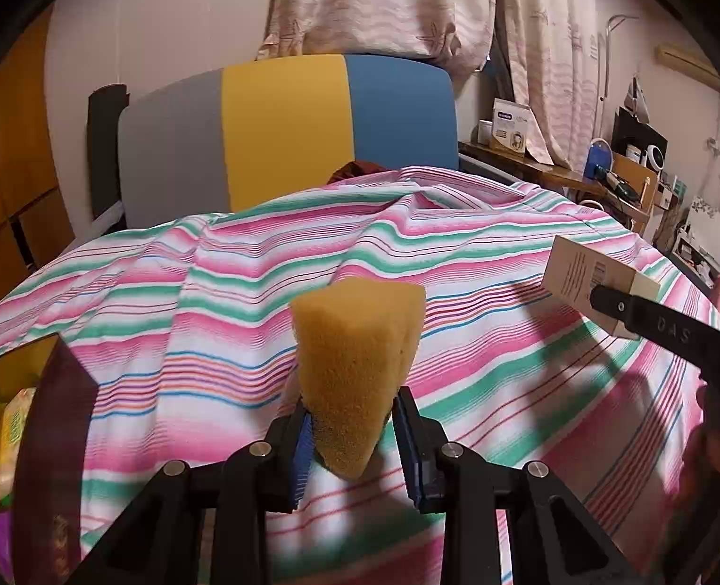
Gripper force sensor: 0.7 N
Where along the depth axis is the spot at (480,139), counting from the camera?
=> 111.1 cm
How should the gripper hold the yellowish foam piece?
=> Close the jaws gently and stop once it is held securely, since foam squashes easily.
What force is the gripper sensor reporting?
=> 0.7 N
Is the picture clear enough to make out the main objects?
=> Yes, the main objects are clear enough to recognise, although the far background is a little soft.
The sponge located at (356,375) is how far from the striped sheet located at (498,252)?
=> 26.6 cm
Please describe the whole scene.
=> A black gripper holds a yellowish sponge over a bed covered in pink, green and white striped fabric. A second black gripping tool on the right is at a small, pale box. Behind them are a grey, yellow and blue headboard, patterned curtains and a cluttered table.
